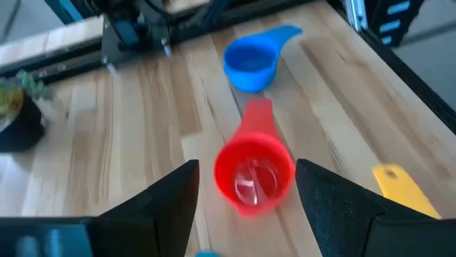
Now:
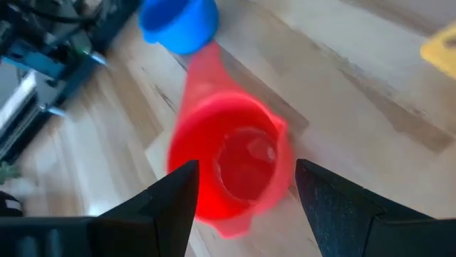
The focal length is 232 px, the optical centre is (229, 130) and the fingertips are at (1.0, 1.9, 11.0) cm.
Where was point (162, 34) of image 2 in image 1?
[237, 74]
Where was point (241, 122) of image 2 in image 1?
[267, 157]
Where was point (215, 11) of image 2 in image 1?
[273, 76]
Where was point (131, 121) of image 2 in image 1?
[177, 110]
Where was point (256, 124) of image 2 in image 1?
[272, 163]
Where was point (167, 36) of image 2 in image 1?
[239, 76]
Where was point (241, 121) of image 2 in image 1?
[267, 156]
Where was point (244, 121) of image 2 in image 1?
[269, 157]
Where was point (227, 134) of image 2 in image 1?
[256, 159]
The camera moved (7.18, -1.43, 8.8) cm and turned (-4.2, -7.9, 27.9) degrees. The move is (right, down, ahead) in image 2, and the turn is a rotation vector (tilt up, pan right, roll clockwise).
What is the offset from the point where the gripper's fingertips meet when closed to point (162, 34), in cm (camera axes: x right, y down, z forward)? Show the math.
Match in image 1: (237, 74)
Lens distortion: small
Without the rotation = (237, 74) rotated by (4.2, 7.9, -27.9) degrees = (236, 51)
Disparity in x = 236 − 162 = 74 px
Pixels from centre = 236 − 229 = 7 px
Depth = (focal length × move right − pixels from centre × move ahead) / disparity = (232 × 7.18 − 7 × 8.8) / 74 = (1665.76 − 61.6) / 74 = 1604.16 / 74 = 21.7 cm
Right of the camera = (x − centre x) × depth / focal length = (162 − 229) × 21.7 / 232 = -6.3 cm
Down from the camera = (y − centre y) × depth / focal length = (34 − 130) × 21.7 / 232 = -9.0 cm
From the fingertips = (right, down, depth) − fingertips = (-6.3, -9.0, 21.7) − (1.0, 1.9, 11.0) = (-7.3, -10.9, 10.7) cm
If I closed now, would that point be between the fingertips? no
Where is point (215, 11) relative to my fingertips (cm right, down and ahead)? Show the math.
Match in image 1: (273, 76)
Lens distortion: small
Without the rotation = (273, 76) rotated by (4.2, 7.9, -27.9) degrees = (271, 34)
Disparity in x = 271 − 215 = 56 px
Pixels from centre = 271 − 229 = 42 px
Depth = (focal length × move right − pixels from centre × move ahead) / disparity = (232 × 7.18 − 42 × 8.8) / 56 = (1665.76 − 369.6) / 56 = 1296.16 / 56 = 23.1 cm
Right of the camera = (x − centre x) × depth / focal length = (215 − 229) × 23.1 / 232 = -1.4 cm
Down from the camera = (y − centre y) × depth / focal length = (11 − 130) × 23.1 / 232 = -11.8 cm
From the fingertips = (right, down, depth) − fingertips = (-1.4, -11.8, 23.1) − (1.0, 1.9, 11.0) = (-2.4, -13.7, 12.1) cm
If I closed now, would that point be between the fingertips? no
